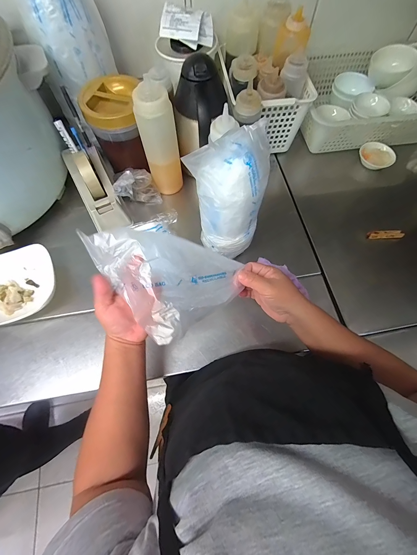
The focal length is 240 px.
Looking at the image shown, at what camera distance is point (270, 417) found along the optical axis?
19.7 cm

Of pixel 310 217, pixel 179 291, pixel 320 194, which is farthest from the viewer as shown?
pixel 310 217

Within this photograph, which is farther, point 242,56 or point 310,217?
point 310,217

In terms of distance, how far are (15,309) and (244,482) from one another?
0.505 meters

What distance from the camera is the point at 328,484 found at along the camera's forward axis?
0.157 meters

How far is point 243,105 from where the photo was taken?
46.8 centimetres

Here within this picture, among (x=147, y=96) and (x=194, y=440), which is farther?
(x=147, y=96)

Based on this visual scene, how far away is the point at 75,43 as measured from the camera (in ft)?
1.523

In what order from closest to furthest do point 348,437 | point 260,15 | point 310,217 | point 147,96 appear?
point 348,437 < point 147,96 < point 260,15 < point 310,217

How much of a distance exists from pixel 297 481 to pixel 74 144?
26.28 inches

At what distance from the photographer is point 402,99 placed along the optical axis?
626mm

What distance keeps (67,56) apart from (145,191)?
283mm

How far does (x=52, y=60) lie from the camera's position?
479 millimetres

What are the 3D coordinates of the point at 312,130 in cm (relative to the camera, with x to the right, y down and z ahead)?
(25.6, -36.2, 59.5)

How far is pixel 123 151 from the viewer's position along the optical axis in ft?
1.843

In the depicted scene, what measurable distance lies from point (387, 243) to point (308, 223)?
0.810 ft

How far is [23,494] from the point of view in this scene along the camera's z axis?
3.228ft

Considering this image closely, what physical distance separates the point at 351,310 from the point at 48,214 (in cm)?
101.1

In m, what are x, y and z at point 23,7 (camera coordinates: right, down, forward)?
(-0.325, -0.475, 0.427)

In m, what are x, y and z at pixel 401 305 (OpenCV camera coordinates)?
(0.603, 0.089, 0.759)

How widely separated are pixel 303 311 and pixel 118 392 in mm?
265

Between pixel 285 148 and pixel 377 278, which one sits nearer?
pixel 285 148

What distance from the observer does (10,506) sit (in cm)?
97.3
